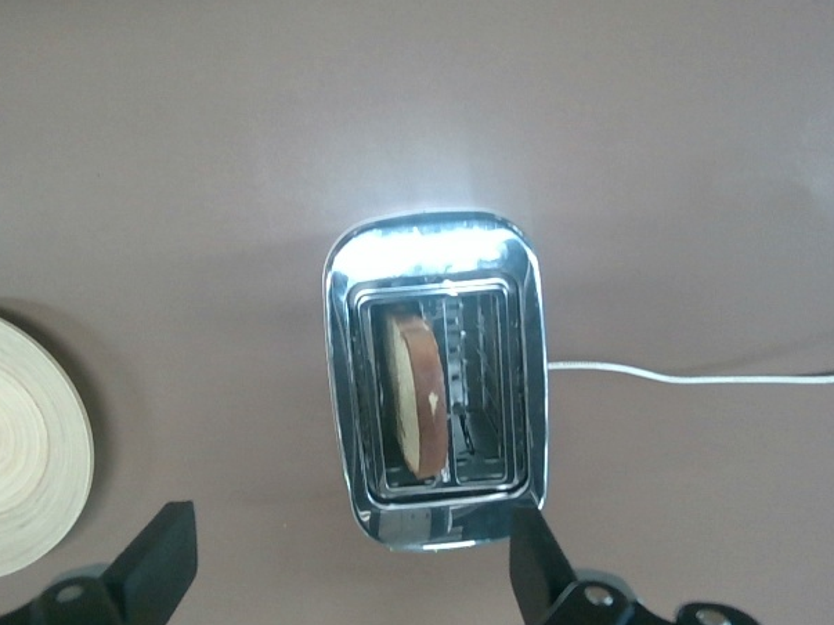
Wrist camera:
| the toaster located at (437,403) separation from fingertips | 7 in |
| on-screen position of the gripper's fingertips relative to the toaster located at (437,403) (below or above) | below |
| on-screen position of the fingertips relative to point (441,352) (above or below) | below |
